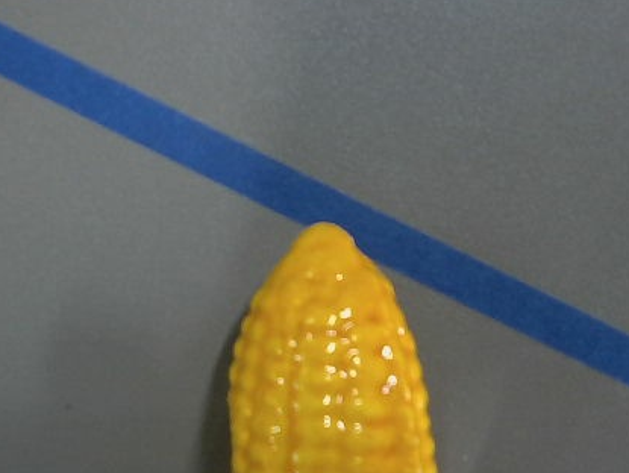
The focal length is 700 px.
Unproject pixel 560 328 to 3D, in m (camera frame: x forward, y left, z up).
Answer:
(0.157, -0.053, -0.020)

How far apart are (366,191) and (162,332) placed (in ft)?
0.175

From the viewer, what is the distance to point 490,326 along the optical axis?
15.6 cm

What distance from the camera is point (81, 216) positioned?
0.146 meters

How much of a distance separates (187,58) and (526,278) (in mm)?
86

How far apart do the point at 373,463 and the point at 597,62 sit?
96mm

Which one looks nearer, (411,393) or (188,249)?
(411,393)

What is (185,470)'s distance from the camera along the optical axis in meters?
0.152

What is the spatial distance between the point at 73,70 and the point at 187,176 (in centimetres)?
3.2

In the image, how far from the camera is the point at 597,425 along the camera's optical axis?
0.159 m

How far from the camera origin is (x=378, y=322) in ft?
0.415

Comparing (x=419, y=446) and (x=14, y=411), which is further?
(x=14, y=411)

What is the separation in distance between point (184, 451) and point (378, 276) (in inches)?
2.37

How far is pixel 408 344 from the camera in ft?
0.427

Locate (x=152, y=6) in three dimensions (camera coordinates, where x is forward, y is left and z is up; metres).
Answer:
(0.145, 0.034, 0.048)

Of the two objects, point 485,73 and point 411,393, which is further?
point 485,73

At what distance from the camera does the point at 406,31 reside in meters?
0.150

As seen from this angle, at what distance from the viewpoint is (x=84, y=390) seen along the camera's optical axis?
149 millimetres

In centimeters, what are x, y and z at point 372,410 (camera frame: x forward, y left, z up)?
(12.1, -1.0, -3.0)

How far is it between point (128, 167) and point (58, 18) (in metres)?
0.034

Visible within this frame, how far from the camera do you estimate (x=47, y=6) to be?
0.469ft
